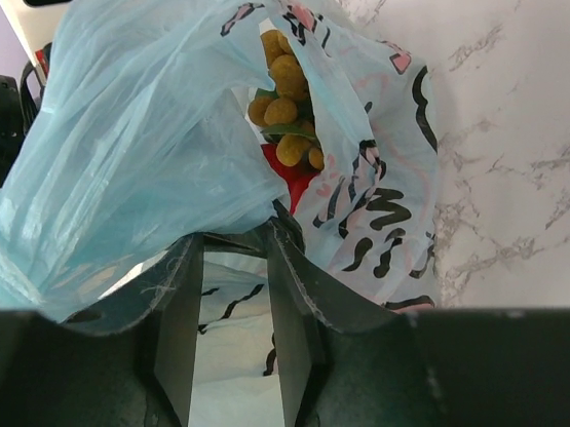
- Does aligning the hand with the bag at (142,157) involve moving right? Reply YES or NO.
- NO
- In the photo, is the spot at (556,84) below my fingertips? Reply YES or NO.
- NO
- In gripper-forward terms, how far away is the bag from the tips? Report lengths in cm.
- 0.8cm
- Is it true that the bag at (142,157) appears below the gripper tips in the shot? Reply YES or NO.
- NO
